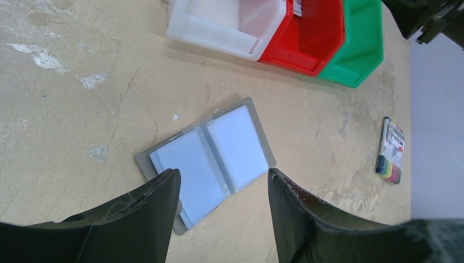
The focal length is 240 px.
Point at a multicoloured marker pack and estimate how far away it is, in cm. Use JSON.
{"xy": [389, 169], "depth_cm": 54.5}
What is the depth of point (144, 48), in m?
0.250
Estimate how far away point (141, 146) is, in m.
0.244
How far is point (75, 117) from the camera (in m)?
0.212
